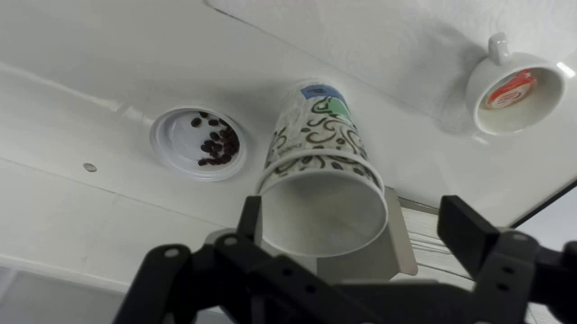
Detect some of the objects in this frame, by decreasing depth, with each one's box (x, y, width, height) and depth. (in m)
white plastic lid: [150, 106, 97, 75]; 0.339 m
white ceramic mug: [466, 32, 99, 103]; 0.252 m
red creamer pod: [482, 69, 55, 41]; 0.251 m
patterned paper cup: [257, 81, 131, 176]; 0.210 m

